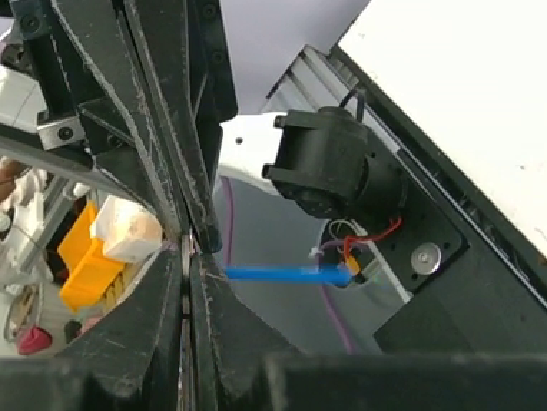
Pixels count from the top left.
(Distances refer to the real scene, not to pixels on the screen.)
<question>The spot at pixel (99, 237) is how far from the spot at pixel (231, 374)? Round it.</question>
<answer>Approx. 34 in</answer>
<question>please estimate depth for the spot at pixel (201, 166)
Round it.</question>
<answer>Approx. 6 in</answer>
<question>how far apart the spot at pixel (467, 27) and the spot at pixel (139, 133)
Round it.</question>
<answer>Approx. 20 in</answer>
<question>the depth at the spot at pixel (231, 374)? Round it.</question>
<answer>Approx. 3 in</answer>
<question>Of the spot at pixel (33, 318) and the spot at pixel (467, 27), is the latter farther from the camera?</question>
<answer>No</answer>
